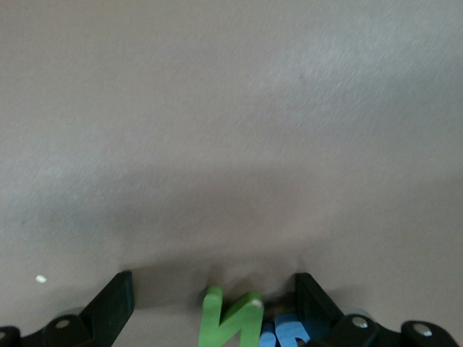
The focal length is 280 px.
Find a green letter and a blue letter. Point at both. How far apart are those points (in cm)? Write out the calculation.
Green letter: at (230, 319), depth ~ 13.8 cm
Blue letter: at (286, 336), depth ~ 13.7 cm
Offset in the image plane ~ 2.8 cm
Depth offset = 13.8 - 13.7 = 0.1 cm
Distance = sqrt(offset in the image plane**2 + depth offset**2) = sqrt(2.8**2 + 0.1**2) = 2.8 cm
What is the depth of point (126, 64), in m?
0.133
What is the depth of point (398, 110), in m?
0.129
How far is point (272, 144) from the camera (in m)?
0.134
